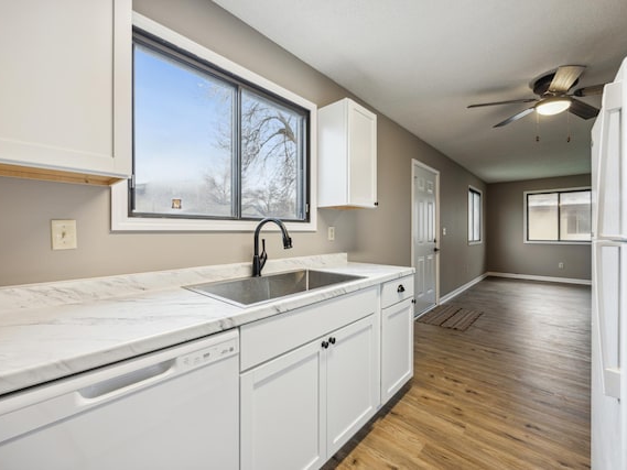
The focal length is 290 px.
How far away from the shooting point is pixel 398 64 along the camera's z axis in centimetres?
222

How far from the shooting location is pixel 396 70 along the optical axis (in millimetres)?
2307

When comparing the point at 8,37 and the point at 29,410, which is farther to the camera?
the point at 8,37

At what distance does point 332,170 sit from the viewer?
2169 millimetres

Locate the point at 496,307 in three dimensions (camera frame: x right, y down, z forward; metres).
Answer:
(2.82, 1.12, 4.34)

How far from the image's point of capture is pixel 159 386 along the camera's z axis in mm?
794

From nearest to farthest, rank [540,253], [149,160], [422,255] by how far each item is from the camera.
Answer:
[149,160]
[422,255]
[540,253]

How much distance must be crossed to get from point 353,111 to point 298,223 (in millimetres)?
922

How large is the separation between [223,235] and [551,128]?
4.09 m

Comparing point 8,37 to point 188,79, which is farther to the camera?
point 188,79

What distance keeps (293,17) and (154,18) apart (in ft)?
2.54

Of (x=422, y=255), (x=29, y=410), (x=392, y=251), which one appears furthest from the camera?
(x=422, y=255)

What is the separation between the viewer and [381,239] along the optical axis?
3081 mm

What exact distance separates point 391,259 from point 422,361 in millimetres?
1109

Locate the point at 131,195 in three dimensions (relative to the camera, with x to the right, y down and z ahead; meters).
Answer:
(-0.85, -0.18, 1.37)

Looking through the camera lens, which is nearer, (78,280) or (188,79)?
(78,280)

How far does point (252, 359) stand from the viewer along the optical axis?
1.03m

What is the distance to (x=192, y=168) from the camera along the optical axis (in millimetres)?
1622

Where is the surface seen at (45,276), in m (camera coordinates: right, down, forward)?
(-1.00, 0.16, 1.10)

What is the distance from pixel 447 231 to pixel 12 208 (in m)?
5.04

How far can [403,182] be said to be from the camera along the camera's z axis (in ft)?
11.4

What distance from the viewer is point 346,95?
265 centimetres

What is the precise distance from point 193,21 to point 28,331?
1602 millimetres
